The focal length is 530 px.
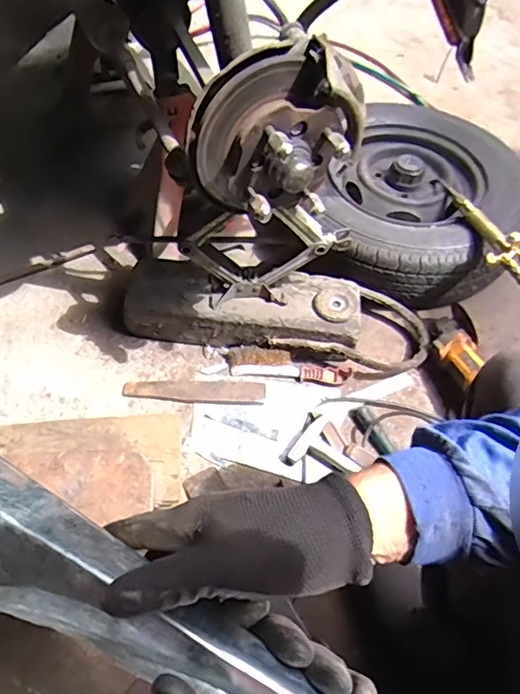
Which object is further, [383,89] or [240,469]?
[383,89]

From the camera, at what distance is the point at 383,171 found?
1189 millimetres

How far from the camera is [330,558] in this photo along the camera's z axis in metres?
0.29

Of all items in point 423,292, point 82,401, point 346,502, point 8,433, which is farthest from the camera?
point 423,292

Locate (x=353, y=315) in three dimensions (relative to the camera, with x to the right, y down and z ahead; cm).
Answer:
(16.9, -5.6, 95.3)

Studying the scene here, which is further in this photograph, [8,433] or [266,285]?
[266,285]

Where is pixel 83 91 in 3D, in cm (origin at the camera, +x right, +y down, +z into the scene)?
(-47.7, -68.9, 142.9)

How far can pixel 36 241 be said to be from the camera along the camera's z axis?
1150 millimetres

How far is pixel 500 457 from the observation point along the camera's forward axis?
1.034 feet

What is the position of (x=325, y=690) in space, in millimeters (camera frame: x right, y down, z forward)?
(37, 192, 291)

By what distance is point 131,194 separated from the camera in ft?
4.08

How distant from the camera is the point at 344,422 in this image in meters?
0.95

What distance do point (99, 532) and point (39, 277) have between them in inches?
34.34

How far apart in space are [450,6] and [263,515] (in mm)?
857

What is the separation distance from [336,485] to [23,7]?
0.69 metres

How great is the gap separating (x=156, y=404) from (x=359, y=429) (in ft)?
1.19

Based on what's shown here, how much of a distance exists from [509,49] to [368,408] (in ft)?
5.63

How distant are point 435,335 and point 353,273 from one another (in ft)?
0.65

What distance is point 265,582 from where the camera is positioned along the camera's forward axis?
0.939 feet

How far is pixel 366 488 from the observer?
31.9 centimetres

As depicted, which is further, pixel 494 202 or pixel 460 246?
pixel 494 202

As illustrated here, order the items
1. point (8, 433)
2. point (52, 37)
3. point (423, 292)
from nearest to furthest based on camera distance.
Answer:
point (8, 433) → point (423, 292) → point (52, 37)

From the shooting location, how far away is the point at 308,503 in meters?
0.31
